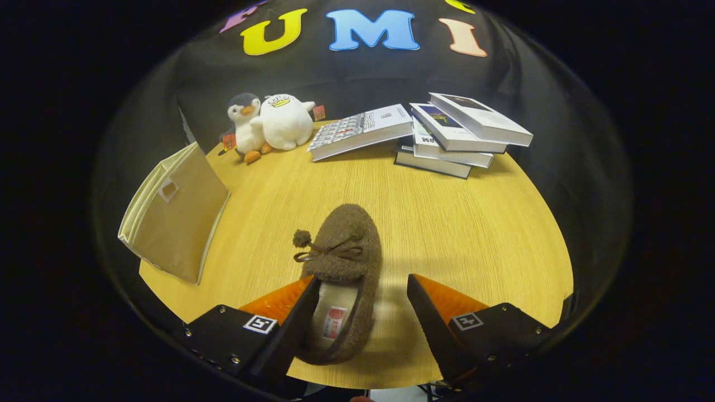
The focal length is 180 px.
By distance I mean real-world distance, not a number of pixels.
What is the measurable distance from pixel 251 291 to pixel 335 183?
27.5 centimetres

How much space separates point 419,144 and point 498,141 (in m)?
0.171

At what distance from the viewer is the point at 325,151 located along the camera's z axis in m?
0.390

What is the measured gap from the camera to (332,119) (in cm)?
67.6

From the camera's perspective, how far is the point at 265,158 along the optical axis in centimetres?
45.8

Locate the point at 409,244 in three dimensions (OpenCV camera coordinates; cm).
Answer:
(6.9, 6.1, 25.7)

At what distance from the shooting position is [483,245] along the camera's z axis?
0.774ft

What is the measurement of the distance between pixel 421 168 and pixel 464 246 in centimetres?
20.1

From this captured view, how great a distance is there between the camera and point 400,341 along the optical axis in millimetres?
166

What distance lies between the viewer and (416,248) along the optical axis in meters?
0.251

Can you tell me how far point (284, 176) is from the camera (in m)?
0.391

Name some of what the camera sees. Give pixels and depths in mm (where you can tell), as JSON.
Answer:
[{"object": "brown fuzzy slipper", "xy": [342, 268], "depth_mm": 161}, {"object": "storage box", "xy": [176, 215]}, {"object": "bench", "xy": [458, 224], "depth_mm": 267}]

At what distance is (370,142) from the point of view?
0.365 meters

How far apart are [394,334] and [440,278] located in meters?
0.107

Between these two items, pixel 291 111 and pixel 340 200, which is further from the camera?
pixel 291 111

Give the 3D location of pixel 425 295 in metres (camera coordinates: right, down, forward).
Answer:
(0.044, 0.070, 0.110)

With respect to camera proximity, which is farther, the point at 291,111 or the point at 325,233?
the point at 291,111
